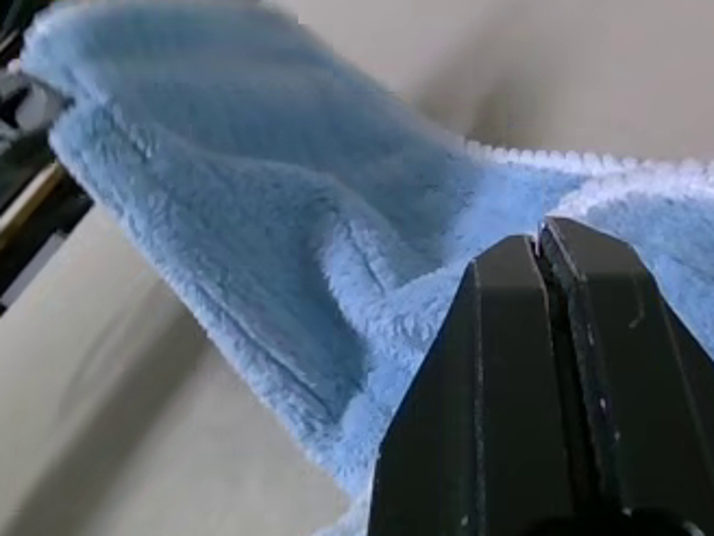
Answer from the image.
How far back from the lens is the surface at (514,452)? Looks like 6.1 cm.
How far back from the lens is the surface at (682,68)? Looks like 23.1 cm.
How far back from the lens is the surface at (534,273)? Looks like 7.9 cm.
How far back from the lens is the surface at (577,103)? Looks like 25.9 cm.
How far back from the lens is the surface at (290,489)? Looks like 25.1 cm.
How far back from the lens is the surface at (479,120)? Looks like 30.0 cm.
